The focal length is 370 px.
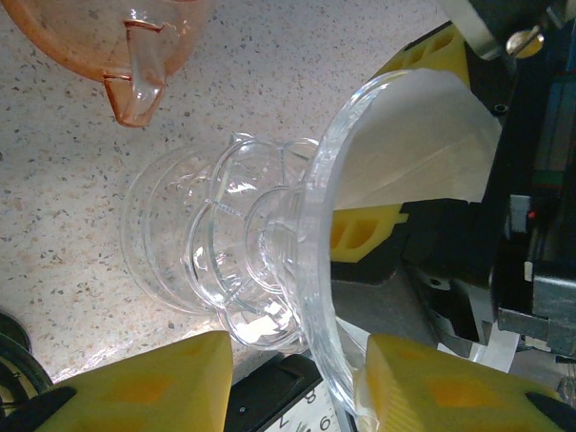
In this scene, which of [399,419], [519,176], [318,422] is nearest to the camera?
[399,419]

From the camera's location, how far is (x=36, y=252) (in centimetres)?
19.5

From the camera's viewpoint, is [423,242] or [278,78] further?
[278,78]

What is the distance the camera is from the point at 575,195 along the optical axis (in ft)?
0.258

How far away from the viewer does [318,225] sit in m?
0.081

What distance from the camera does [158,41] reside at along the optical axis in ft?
0.539

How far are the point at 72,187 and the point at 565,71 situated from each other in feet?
0.727

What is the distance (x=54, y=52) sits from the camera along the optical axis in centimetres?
19.7

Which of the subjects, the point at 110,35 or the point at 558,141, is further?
the point at 110,35

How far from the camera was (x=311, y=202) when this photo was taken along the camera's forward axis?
8.3 cm

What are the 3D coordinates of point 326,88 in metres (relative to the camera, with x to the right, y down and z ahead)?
(0.033, -0.110, 0.320)

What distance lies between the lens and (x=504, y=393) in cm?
6.1

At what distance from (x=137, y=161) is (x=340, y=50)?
0.208m

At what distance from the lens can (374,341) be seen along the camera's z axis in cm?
8.3

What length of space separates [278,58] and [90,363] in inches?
9.65

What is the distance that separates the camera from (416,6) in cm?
40.1

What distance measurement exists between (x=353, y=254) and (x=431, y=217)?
0.080 ft

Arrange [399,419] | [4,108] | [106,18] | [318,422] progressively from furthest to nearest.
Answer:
[318,422], [106,18], [4,108], [399,419]

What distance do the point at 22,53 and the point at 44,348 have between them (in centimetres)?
15.4

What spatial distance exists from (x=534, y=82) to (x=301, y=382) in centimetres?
22.6

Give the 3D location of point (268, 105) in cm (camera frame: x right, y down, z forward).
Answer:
(-1.5, -8.5, 28.4)

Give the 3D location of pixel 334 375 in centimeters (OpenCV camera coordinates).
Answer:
(1.1, 3.9, 8.9)
